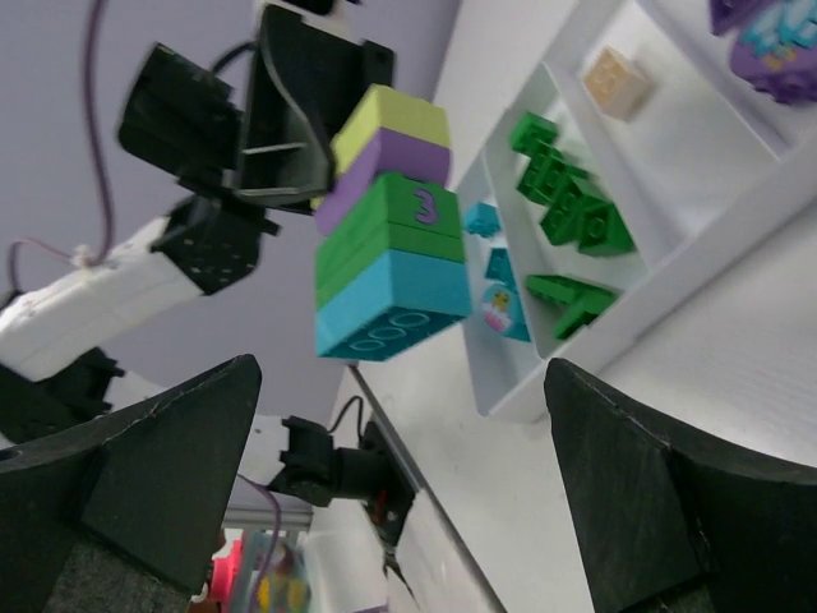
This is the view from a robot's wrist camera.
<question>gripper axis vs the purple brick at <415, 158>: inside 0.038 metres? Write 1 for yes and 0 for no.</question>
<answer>1</answer>
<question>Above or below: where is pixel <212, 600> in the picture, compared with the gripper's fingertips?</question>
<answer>below</answer>
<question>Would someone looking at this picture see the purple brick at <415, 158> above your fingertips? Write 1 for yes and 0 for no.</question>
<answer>1</answer>
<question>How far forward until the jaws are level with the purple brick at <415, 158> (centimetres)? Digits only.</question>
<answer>7.4</answer>
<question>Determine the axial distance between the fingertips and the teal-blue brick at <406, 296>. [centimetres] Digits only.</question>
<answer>2.1</answer>
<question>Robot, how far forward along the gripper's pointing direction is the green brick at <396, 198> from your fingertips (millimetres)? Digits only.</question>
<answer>54</answer>
